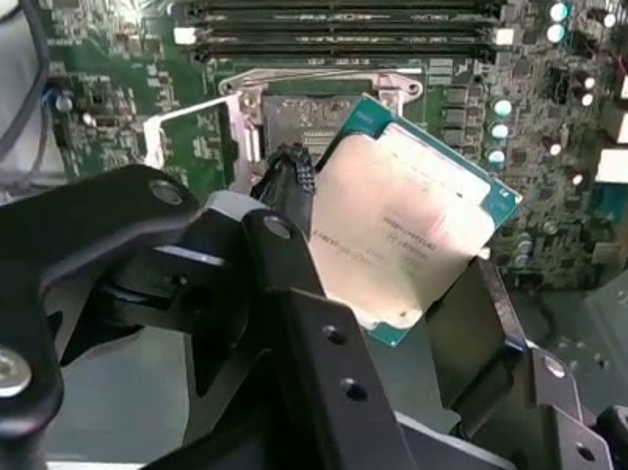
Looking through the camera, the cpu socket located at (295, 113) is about 0.33 metres away.
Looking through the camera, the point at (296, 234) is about 0.12 metres away.
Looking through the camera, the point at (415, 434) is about 0.09 metres away.
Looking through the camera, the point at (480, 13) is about 0.30 metres away.
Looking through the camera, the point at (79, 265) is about 0.09 metres away.
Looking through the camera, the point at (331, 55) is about 0.31 metres away.
